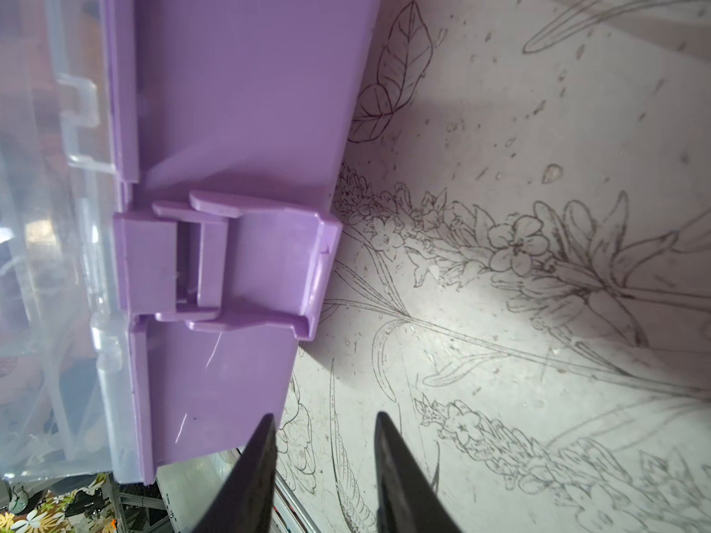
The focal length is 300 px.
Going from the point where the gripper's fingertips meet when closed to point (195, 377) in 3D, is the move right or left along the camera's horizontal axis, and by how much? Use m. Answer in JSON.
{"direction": "left", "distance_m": 0.059}

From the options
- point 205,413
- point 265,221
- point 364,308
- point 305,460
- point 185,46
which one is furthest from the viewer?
point 305,460

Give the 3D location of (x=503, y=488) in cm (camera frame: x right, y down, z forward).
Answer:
(6.6, 9.4, 14.5)

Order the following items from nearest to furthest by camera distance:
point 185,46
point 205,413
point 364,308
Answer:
1. point 185,46
2. point 205,413
3. point 364,308

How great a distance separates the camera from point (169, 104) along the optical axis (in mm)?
75

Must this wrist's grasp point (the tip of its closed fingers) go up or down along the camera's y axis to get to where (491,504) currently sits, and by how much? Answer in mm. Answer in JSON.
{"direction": "down", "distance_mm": 55}

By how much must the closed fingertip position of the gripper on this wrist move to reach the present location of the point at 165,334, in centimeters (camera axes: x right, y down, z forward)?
(-6.3, -2.5, 1.3)

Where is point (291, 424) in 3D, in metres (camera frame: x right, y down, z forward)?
(-0.058, 0.130, 0.262)

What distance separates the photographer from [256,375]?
13.4 cm

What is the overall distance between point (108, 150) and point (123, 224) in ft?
0.064

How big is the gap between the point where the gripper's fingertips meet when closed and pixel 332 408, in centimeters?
13.3

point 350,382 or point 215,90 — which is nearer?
point 215,90

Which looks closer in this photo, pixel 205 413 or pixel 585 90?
pixel 585 90

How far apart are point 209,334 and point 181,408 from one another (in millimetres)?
39

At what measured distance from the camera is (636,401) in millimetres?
110

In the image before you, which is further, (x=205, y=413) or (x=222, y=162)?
(x=205, y=413)

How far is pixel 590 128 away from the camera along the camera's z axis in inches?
4.18

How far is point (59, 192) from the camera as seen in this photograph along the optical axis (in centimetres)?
7.8

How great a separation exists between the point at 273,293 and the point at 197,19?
0.080 metres

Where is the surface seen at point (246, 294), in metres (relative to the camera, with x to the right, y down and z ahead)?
(-0.041, 0.010, 0.109)

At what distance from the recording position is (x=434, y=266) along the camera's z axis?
15.0 centimetres

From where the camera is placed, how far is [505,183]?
0.125 m

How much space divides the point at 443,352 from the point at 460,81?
114 millimetres

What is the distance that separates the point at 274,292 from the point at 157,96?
0.069 metres

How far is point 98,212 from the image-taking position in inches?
3.27

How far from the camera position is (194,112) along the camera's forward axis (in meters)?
0.079

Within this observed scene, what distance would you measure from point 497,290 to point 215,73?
12.6cm
